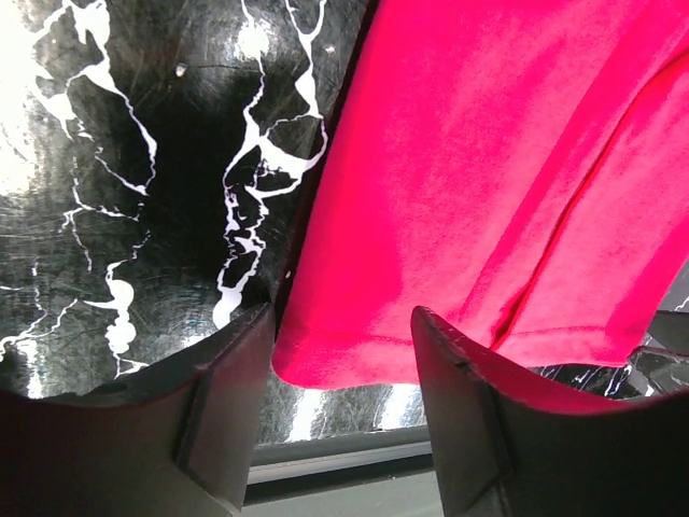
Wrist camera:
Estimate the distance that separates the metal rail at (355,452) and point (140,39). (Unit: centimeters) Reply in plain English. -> Close to 20.9 cm.
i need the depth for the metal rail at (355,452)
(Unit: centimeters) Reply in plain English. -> The metal rail at (355,452) sits about 22.6 cm away.
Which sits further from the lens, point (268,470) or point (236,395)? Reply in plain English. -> Point (268,470) is more distant.
